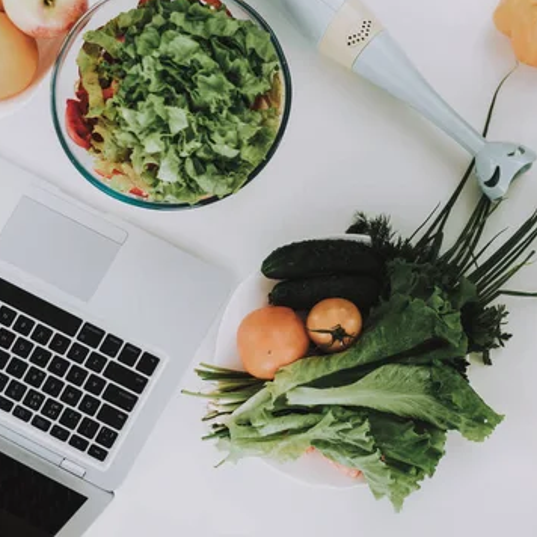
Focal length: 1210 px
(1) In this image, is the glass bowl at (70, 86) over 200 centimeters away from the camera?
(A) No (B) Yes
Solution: A
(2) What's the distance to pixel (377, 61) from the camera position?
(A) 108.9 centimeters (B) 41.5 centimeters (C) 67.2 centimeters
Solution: A
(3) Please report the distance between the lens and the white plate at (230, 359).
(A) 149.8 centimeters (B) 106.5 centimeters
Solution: B
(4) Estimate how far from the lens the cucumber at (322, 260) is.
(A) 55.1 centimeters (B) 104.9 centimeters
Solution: B
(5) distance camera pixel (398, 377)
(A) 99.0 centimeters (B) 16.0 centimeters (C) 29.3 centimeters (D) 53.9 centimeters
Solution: A
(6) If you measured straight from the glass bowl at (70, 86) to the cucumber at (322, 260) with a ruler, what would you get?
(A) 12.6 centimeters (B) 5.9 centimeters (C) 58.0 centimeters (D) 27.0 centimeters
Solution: D
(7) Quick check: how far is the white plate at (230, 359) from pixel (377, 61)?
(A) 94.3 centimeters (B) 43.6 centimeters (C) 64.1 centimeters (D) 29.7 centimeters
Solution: D
